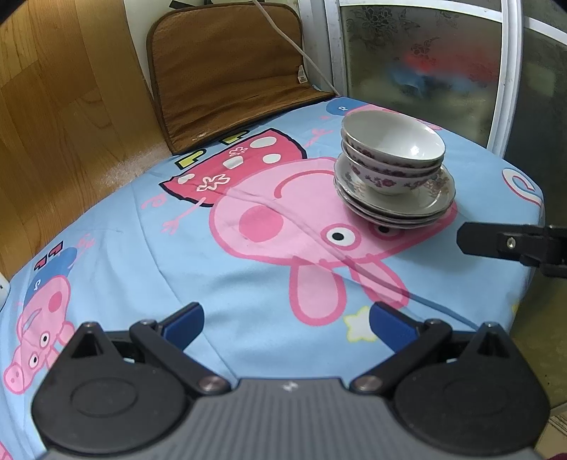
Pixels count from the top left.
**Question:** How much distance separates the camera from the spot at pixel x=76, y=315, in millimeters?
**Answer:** 201

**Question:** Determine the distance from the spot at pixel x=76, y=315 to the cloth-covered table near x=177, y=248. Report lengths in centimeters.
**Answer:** 14.1

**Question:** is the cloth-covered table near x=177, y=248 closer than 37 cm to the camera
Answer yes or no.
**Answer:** yes

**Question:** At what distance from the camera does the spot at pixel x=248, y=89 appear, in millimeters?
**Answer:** 511

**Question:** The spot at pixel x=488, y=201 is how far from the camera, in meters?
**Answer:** 0.241

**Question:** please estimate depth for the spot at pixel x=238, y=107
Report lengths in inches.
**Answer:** 19.8

